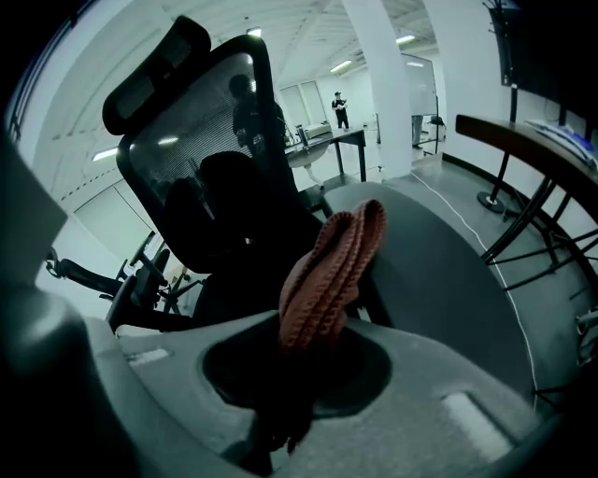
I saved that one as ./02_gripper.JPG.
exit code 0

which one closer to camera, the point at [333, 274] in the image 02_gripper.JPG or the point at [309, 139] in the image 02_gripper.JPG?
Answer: the point at [333, 274] in the image 02_gripper.JPG
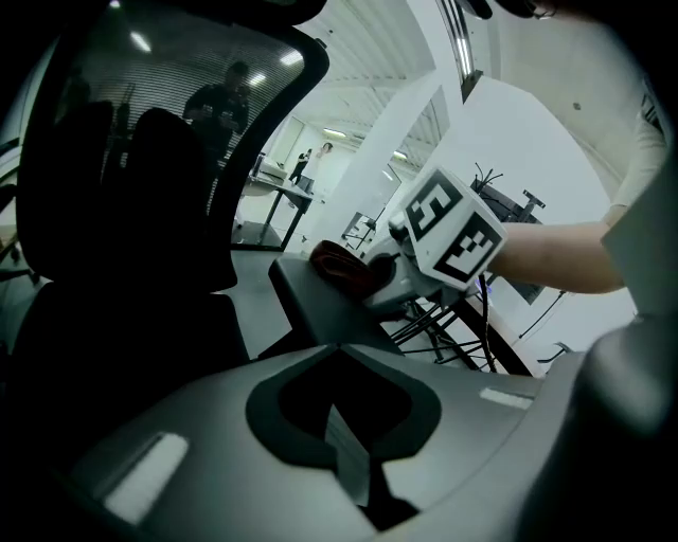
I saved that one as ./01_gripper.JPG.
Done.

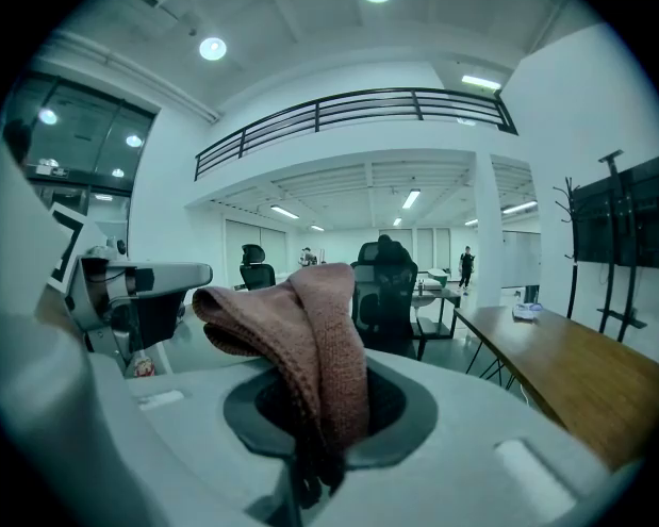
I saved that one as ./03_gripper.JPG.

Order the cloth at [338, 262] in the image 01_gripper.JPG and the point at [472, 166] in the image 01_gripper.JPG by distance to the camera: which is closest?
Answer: the cloth at [338, 262] in the image 01_gripper.JPG
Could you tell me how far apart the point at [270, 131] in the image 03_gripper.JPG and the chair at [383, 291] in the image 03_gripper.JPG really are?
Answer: 299.8 cm
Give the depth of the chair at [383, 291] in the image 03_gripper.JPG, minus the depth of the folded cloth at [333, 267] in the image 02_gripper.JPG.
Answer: 103.5 cm
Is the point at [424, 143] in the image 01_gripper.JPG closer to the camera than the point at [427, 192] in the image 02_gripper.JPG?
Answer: nope
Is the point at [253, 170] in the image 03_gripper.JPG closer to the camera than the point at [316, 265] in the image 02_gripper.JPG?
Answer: nope
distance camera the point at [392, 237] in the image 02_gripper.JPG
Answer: 10.1 cm
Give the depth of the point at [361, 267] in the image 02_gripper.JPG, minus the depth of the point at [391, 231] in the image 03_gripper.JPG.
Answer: -504.1 cm
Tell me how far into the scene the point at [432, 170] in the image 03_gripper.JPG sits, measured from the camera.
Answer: 236.1 cm
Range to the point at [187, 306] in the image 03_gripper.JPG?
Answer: 271.8 cm
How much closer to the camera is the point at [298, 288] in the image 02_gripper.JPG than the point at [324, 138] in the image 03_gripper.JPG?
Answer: 173.0 cm
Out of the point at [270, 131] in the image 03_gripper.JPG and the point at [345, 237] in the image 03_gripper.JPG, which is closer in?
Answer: the point at [270, 131] in the image 03_gripper.JPG
